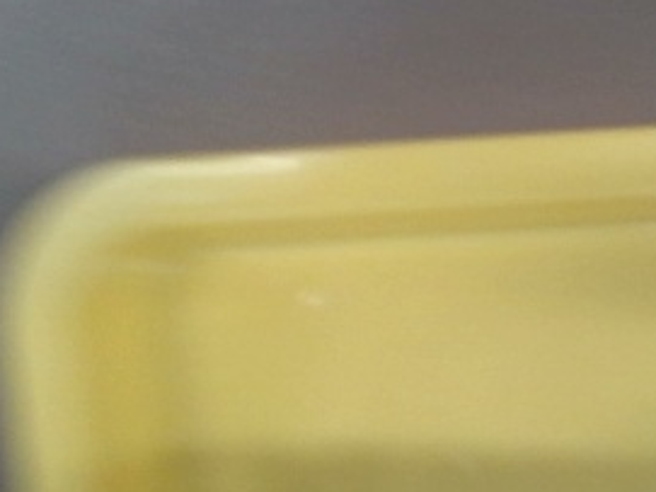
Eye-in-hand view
How far does pixel [344, 321] lie from the point of view of this shot?
Options: 0.477 meters | 0.231 meters | 0.332 meters | 0.686 meters
0.231 meters
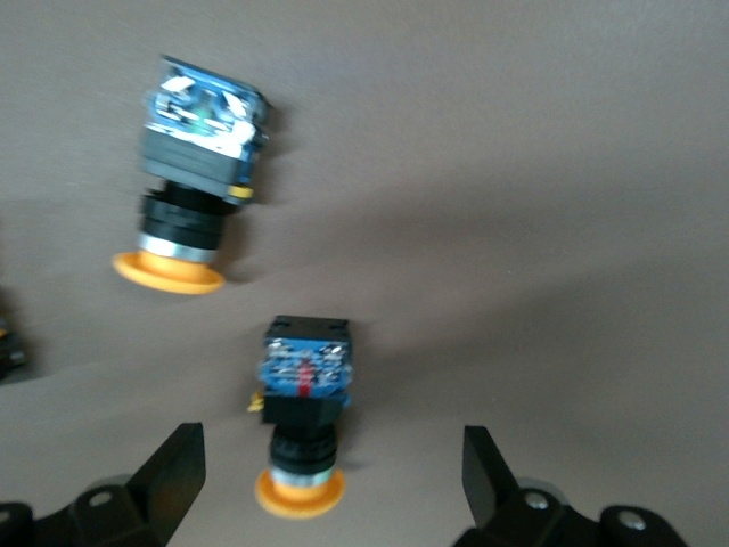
How far does the yellow-capped button located at [302, 416] lie from the point of view of this shot?
Options: 0.176 meters | 0.094 meters | 0.617 meters | 0.329 meters
0.176 meters
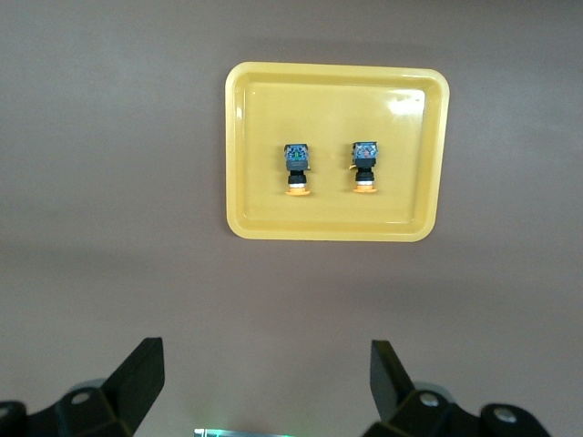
How far does pixel [441, 316] lie from the point of view of this shot?
Options: 2.677 meters | 0.303 meters | 1.295 meters | 0.627 meters
0.627 meters
